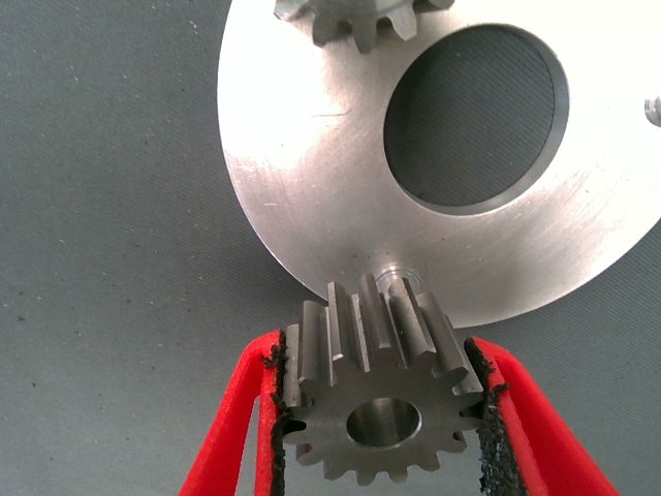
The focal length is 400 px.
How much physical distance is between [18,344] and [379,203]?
14.2 centimetres

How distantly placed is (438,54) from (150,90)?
0.256 ft

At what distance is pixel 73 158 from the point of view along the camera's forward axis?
115 millimetres

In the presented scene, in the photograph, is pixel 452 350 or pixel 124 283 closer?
pixel 452 350

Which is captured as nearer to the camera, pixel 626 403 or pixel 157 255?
pixel 157 255

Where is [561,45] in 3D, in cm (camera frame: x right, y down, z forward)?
(5.7, -5.2, 10.1)

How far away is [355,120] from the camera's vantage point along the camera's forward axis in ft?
0.354

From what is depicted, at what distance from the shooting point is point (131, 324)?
14.5cm

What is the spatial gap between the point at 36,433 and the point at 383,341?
17.7cm

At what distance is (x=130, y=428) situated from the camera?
17.1 centimetres

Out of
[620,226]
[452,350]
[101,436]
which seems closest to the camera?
[452,350]

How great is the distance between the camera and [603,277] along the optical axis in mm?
143

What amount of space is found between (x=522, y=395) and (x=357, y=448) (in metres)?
0.036

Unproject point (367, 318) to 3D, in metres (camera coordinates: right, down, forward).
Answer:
(0.006, 0.014, 0.082)

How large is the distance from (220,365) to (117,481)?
92 millimetres

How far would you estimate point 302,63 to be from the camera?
0.101 m

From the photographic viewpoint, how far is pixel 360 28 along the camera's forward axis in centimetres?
7.5

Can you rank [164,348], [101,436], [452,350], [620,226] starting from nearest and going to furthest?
[452,350]
[620,226]
[164,348]
[101,436]

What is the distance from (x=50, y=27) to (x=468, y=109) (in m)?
0.111

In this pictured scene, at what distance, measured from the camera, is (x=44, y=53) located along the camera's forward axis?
102 millimetres

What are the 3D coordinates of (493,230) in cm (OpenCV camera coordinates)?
(4.9, -0.7, 12.6)

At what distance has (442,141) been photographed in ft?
0.388
